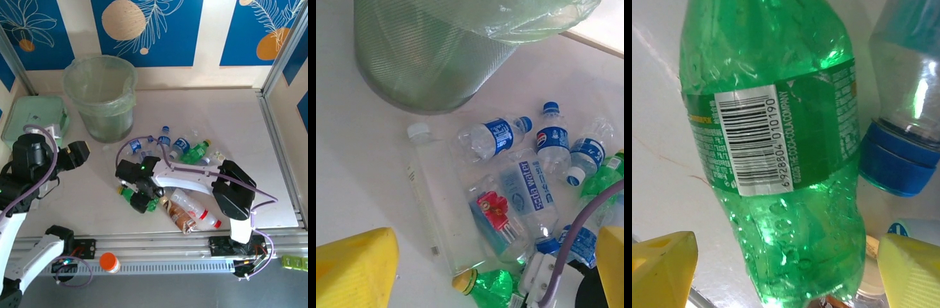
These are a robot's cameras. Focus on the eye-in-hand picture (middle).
Prompt: Needed: the hand-frame displacement taking the fingertips to the bin at (443,48). (in centimetres) Return JSON. Use signs: + is left and up and forward.
Response: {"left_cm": 5.7, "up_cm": 2.9, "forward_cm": 24.8}

Prompt: Would you say the bottles at (530,192) is left or right of the gripper? Return JSON.
Response: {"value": "right"}

Prompt: By how much should the gripper move forward to bring its tips level with the bottles at (530,192)? (in centimetres) Return JSON.
Response: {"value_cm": 26.9}

